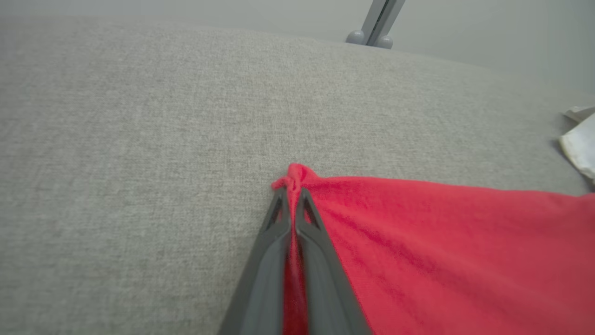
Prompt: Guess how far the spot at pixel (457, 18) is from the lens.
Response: About 0.499 m

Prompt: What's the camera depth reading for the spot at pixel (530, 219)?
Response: About 0.122 m

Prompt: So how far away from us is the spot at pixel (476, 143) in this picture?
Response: About 0.159 m

